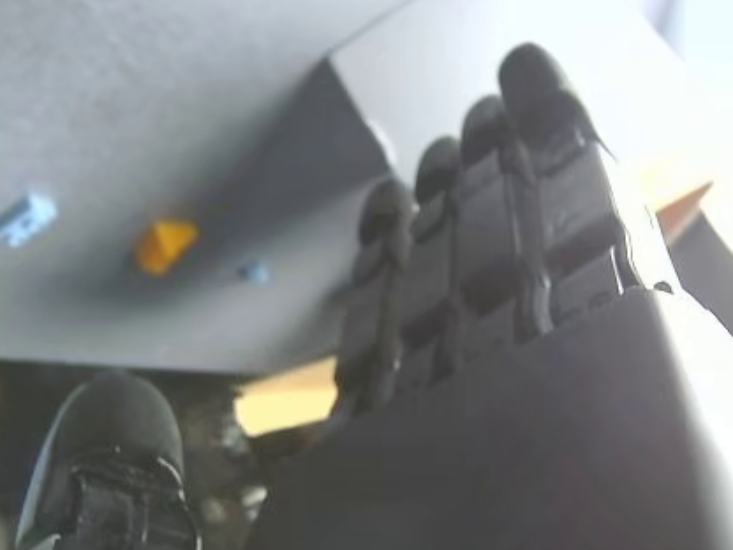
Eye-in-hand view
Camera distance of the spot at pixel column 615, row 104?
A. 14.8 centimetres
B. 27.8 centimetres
B
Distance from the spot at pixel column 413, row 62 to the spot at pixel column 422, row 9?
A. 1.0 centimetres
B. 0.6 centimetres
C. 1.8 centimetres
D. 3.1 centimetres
D
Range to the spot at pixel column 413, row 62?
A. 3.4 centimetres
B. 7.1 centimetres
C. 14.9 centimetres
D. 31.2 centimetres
D
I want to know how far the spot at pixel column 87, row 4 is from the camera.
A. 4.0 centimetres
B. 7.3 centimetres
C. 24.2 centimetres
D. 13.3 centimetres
C
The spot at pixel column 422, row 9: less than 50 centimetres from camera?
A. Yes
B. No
A
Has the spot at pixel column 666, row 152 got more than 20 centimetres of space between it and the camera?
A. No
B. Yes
B
